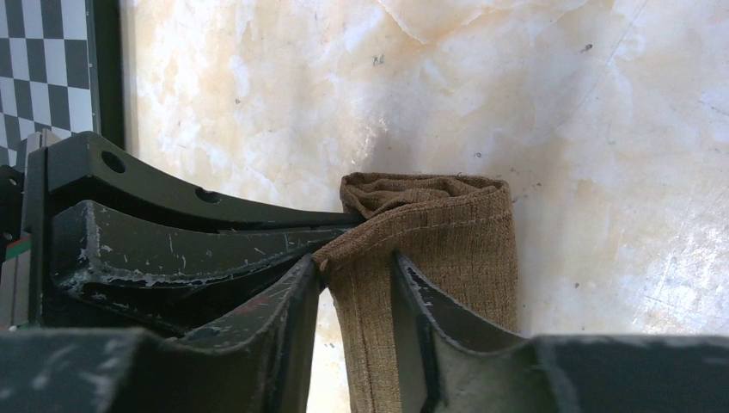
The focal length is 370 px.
Prompt: Fingertips to the cloth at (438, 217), what's the distance?
Response: 4 cm

